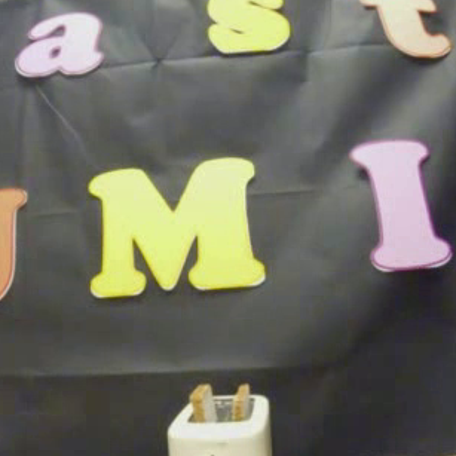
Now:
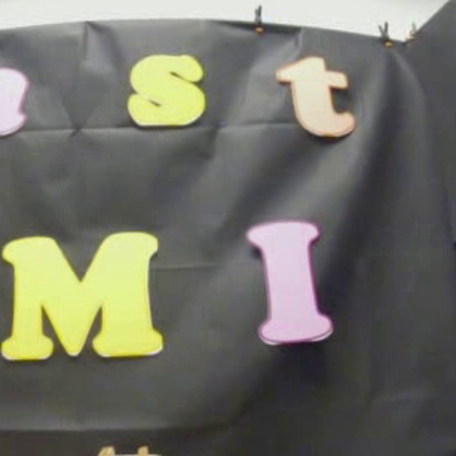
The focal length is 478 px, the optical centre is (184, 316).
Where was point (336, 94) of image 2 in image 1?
[425, 17]
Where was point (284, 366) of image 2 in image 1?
[400, 296]
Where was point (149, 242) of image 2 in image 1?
[245, 168]
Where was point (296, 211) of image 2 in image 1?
[401, 131]
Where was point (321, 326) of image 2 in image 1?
[439, 250]
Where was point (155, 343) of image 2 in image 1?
[256, 274]
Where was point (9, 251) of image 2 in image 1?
[96, 185]
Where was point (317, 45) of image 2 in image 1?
out of view
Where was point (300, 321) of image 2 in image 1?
[416, 246]
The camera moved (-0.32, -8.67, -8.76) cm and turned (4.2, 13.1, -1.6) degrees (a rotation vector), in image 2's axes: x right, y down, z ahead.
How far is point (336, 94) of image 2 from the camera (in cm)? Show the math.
Same point in image 1: (425, 17)
Lens distortion: too large to triangulate
Depth by eye ≈ 110.9 cm
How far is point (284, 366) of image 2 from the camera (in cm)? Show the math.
Same point in image 1: (400, 296)
Lens distortion: too large to triangulate
Depth by eye ≈ 101.2 cm
